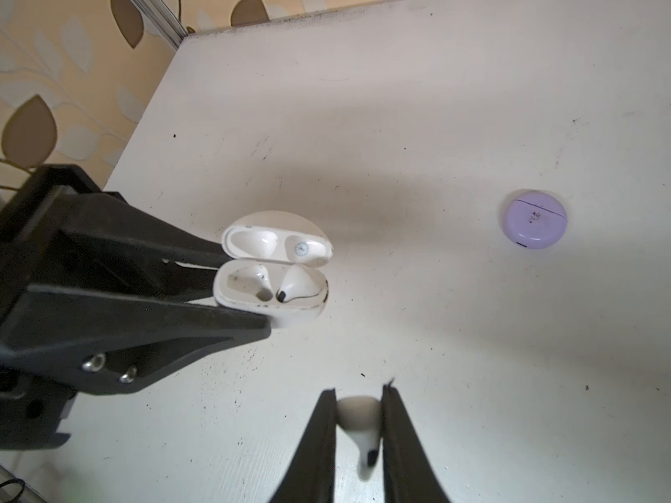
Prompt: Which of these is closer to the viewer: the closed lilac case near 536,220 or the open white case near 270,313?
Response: The open white case.

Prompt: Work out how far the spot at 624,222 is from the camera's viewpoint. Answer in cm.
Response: 22.3 cm.

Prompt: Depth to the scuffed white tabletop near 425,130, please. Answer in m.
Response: 0.325 m.

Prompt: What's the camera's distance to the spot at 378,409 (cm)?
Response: 8.6 cm.

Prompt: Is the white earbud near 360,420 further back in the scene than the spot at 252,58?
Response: No.

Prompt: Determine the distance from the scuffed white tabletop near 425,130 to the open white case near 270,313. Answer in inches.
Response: 11.4 in.

